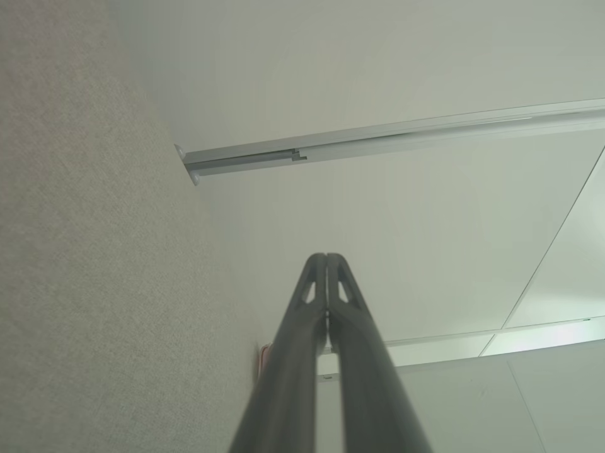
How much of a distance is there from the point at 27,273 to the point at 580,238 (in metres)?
1.18

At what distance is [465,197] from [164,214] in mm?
697

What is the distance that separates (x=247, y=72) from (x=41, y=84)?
0.43 meters

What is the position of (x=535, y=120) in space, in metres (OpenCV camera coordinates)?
(0.474, -0.217, 0.588)

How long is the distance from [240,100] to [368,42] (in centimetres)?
26.1

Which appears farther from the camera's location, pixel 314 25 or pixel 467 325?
pixel 467 325

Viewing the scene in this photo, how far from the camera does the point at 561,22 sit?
485mm

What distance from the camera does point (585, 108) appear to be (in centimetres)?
56.9

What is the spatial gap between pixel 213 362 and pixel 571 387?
1.21 m

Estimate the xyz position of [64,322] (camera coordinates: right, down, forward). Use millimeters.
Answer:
(-140, 57, 192)

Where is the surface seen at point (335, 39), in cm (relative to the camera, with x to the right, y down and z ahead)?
(5.6, -32.8, 53.1)

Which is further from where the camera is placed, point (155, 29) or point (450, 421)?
point (450, 421)

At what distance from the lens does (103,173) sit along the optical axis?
243 mm

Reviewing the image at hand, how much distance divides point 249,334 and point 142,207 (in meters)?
0.36

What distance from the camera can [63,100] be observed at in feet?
0.70

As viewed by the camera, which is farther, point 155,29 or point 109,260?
point 155,29

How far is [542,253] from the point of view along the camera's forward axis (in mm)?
886

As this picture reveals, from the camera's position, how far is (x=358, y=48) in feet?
1.76

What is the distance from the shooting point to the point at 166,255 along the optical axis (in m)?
0.32

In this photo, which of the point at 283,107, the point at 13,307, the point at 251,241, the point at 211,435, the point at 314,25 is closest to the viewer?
the point at 13,307

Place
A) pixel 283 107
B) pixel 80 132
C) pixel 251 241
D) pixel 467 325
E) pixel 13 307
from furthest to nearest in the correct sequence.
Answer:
pixel 467 325 → pixel 251 241 → pixel 283 107 → pixel 80 132 → pixel 13 307

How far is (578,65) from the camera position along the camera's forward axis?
534 millimetres

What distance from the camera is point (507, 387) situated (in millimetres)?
997
